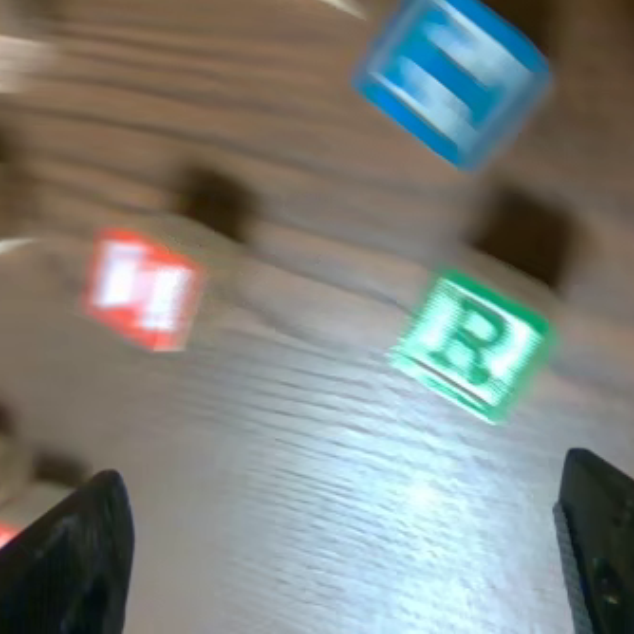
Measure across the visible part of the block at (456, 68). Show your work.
True span ≈ 3.0 cm
Endpoints: (411, 131), (496, 15)
Apparent span = √((496 − 411)² + (131 − 15)²) = 144 px
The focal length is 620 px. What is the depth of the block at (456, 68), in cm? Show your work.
Distance from the camera = focal length × true span ÷ apparent span = 620 × 3.0 ÷ 144 = 12.9 cm
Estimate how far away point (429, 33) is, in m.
0.134
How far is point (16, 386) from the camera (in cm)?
25.0
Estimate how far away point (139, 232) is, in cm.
17.7
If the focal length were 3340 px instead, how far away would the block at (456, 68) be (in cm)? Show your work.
Distance from the camera = focal length × true span ÷ apparent span = 3340 × 3.0 ÷ 144 = 69.6 cm
